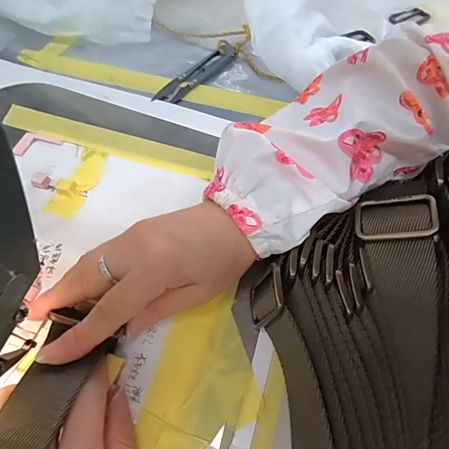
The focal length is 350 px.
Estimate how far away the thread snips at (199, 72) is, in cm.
34.9
